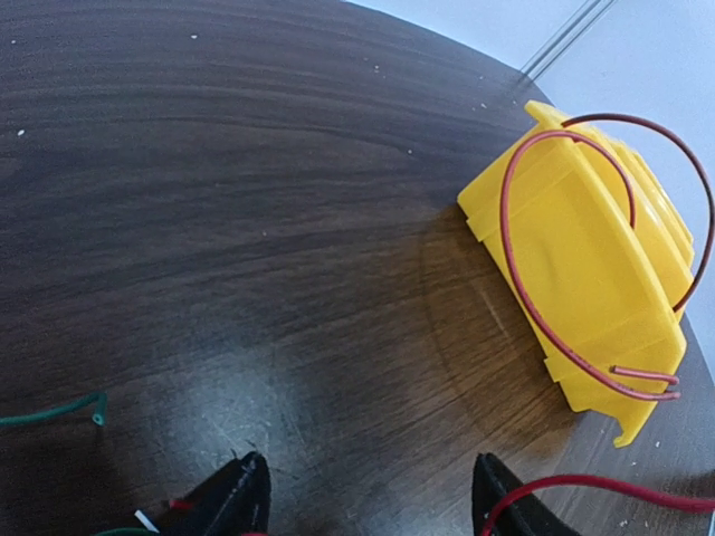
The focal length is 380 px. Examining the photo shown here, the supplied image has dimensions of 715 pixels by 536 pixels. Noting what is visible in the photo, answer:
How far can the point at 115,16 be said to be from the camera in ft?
0.514

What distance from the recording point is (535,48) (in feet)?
1.829

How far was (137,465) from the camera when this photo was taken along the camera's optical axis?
0.272 feet

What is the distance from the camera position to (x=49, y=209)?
0.099m

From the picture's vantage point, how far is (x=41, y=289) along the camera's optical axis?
3.45 inches

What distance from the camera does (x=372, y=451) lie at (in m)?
0.121

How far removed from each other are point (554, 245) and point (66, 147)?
0.227 meters

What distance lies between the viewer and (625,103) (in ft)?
1.671

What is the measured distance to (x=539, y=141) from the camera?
0.516 ft

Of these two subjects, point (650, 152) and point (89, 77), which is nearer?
point (89, 77)

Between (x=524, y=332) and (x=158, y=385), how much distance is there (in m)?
0.178

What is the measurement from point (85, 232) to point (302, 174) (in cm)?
9.8

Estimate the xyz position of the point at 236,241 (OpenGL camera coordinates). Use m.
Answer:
(-0.048, 0.014, -0.133)

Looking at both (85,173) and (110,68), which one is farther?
(110,68)

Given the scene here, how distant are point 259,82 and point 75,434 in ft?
0.625

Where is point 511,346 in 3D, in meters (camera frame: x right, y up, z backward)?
(0.075, -0.035, -0.183)

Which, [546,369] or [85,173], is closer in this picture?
[85,173]

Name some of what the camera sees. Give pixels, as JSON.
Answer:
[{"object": "green wire", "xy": [56, 414]}, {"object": "red wire", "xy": [503, 223]}]
